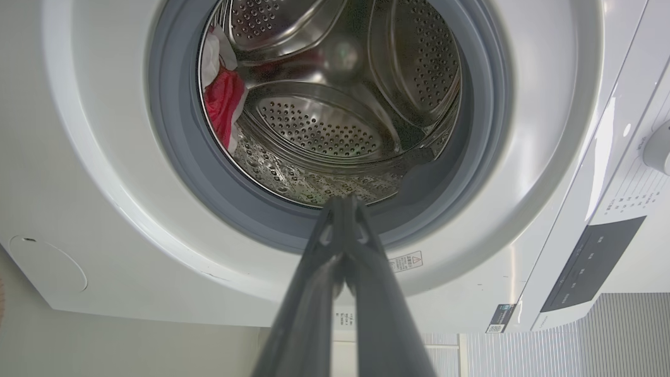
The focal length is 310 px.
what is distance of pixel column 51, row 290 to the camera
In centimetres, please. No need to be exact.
About 46 cm.
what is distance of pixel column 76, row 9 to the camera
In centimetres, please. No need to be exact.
About 26 cm.
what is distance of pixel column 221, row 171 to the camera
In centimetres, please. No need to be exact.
About 39 cm.
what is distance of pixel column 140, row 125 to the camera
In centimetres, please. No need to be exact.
About 32 cm.
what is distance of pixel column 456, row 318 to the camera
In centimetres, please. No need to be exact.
About 42 cm.
